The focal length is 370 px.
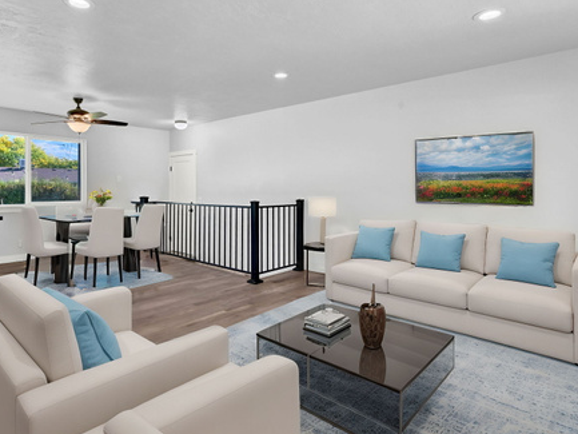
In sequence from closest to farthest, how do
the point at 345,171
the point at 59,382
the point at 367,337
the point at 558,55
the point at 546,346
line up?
the point at 59,382 < the point at 367,337 < the point at 546,346 < the point at 558,55 < the point at 345,171

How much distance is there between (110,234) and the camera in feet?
14.9

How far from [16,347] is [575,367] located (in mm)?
3496

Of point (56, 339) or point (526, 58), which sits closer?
point (56, 339)

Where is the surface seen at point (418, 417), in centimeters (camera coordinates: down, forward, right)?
(112, 228, 71)

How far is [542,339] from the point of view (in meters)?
3.12

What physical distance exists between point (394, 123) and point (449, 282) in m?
2.14

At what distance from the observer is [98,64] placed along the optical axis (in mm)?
3513

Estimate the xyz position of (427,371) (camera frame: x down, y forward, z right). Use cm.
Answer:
(102, 268, 90)

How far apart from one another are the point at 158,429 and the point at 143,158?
7.30 meters

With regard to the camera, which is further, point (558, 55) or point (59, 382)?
point (558, 55)

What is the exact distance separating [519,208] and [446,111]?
128cm

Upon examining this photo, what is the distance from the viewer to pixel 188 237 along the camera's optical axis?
22.6 ft

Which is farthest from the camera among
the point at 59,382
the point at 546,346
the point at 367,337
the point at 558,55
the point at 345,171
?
the point at 345,171

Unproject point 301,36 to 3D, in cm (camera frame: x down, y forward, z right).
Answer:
(-153, 308, 9)

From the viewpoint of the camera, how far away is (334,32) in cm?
302

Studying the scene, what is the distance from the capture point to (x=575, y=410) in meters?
2.43

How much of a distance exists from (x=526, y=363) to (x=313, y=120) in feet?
12.5

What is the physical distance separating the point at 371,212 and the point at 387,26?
2553 mm

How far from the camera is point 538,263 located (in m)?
3.45

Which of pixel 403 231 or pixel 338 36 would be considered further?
pixel 403 231

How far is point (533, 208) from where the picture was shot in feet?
13.1

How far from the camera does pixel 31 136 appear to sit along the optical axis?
5.71 m
